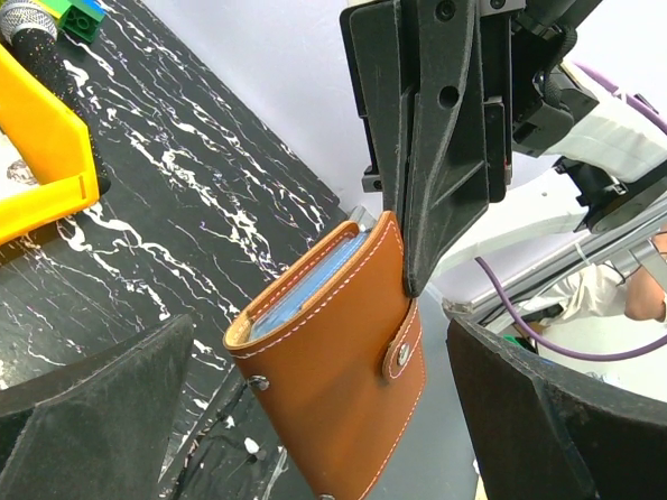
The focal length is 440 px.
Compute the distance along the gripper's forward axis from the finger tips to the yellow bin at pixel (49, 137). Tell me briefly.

Approx. 23.3 cm.

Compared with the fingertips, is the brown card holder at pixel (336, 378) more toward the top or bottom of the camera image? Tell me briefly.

The brown card holder at pixel (336, 378) is nearer the bottom of the camera image than the fingertips.

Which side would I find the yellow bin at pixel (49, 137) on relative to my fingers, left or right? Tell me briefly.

Left, I think.

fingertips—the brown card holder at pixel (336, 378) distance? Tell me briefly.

My estimate: 1.9 cm.

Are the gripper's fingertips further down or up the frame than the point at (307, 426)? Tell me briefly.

In the frame, the gripper's fingertips appear further up.

